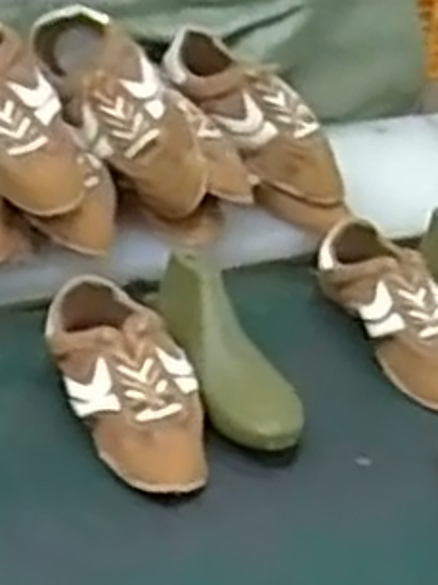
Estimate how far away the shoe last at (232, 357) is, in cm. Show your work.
Edges: (172, 252), (295, 446)
Actual size ≈ 20.5 cm
Size in pixels = sqrt((295 - 172)^2 + (446 - 252)^2) = 230 px
Focal length ≈ 1270 px
Depth = focal length * actual size / size in pixels = 1270 * 20.5 / 230 = 113.2 cm
